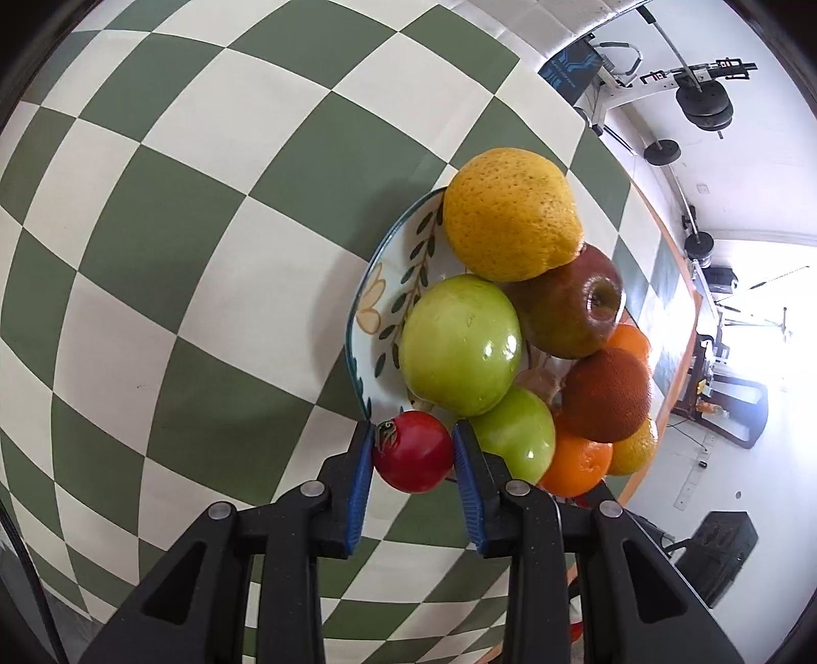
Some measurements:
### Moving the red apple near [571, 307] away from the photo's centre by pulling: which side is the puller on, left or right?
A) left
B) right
B

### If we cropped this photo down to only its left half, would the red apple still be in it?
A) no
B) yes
A

